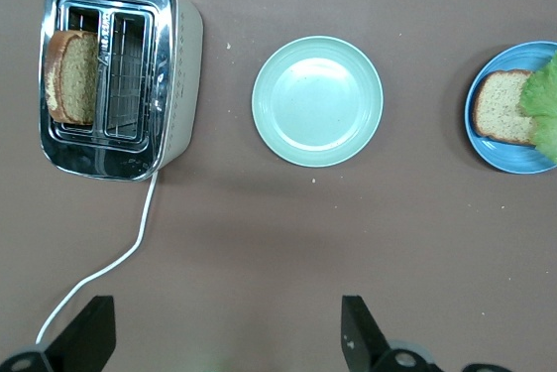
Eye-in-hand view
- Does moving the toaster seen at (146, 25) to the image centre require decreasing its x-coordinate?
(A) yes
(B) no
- (B) no
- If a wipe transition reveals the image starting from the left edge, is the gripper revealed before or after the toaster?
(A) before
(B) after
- (B) after
